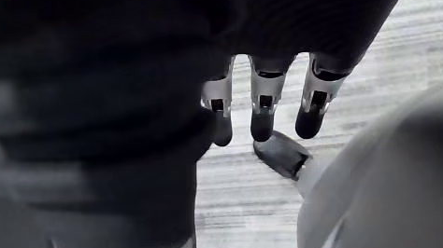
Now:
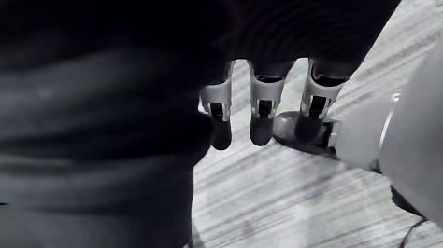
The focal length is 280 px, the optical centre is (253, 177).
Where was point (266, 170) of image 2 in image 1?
[236, 174]
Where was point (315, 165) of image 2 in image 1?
[280, 187]
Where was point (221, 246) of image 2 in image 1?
hidden
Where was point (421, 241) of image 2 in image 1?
out of view
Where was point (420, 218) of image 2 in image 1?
out of view
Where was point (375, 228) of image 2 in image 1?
out of view
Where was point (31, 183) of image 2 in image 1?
on the gripper
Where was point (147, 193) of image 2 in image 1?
on the gripper
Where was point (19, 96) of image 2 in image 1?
on the gripper
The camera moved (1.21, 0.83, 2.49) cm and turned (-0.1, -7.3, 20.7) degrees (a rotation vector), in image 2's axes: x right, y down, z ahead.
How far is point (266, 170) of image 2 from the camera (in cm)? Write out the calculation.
Match in image 1: (236, 174)
Lens distortion: small
Without the rotation = (236, 174) rotated by (0.1, 7.3, -20.7) degrees = (271, 173)
Parallax in x = 271 - 266 = 5 px, too small to triangulate
Estimated depth ≈ 56.5 cm
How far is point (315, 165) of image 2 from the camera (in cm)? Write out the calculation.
Match in image 1: (280, 187)
Lens distortion: small
Without the rotation = (280, 187) rotated by (0.1, 7.3, -20.7) degrees = (318, 170)
Parallax in y = 170 - 165 = 5 px, too small to triangulate
Estimated depth ≈ 53.5 cm
